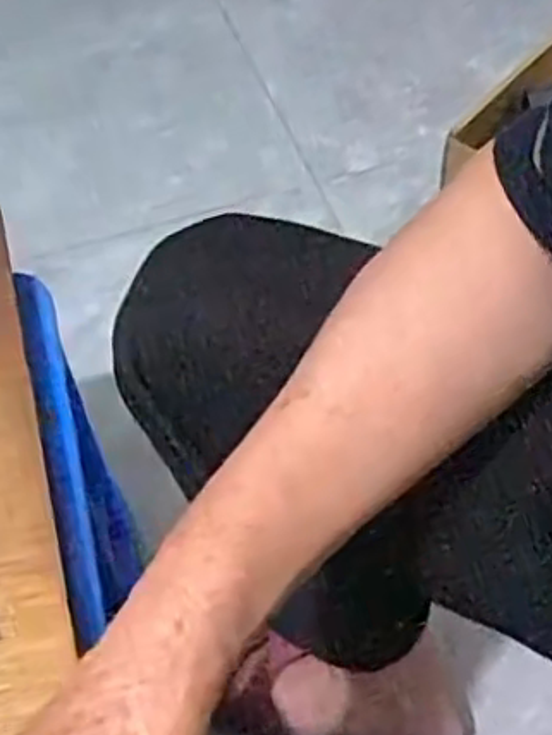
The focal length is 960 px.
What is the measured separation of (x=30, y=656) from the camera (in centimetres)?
44.2

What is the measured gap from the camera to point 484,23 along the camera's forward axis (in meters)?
1.25

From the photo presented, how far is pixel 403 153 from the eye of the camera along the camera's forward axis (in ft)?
3.52

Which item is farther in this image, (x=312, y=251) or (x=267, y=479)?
(x=312, y=251)

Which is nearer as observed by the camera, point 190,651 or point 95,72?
point 190,651

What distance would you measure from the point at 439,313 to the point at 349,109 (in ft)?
2.74

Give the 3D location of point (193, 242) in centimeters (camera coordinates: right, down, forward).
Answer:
(-3.7, -5.6, 43.4)

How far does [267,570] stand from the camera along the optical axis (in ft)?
1.02

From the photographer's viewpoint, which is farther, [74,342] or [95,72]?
[95,72]

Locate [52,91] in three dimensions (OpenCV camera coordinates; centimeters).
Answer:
(-26.5, -33.0, 116.3)

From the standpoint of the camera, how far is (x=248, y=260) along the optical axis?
438mm

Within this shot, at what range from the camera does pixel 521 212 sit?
361 mm

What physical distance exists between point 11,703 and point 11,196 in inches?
28.62

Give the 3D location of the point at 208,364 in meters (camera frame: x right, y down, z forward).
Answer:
(-0.031, -0.001, 0.449)

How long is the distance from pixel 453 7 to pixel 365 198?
38.9 centimetres

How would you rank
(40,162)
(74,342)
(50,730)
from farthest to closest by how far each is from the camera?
(40,162)
(74,342)
(50,730)

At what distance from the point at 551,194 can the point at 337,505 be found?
0.14 metres

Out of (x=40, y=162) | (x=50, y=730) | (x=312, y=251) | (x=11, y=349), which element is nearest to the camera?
(x=50, y=730)

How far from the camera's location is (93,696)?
286mm

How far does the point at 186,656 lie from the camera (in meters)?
0.29

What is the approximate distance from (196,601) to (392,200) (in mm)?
788

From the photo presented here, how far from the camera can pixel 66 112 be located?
115.9cm

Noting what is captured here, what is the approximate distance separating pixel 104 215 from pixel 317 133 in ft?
0.84
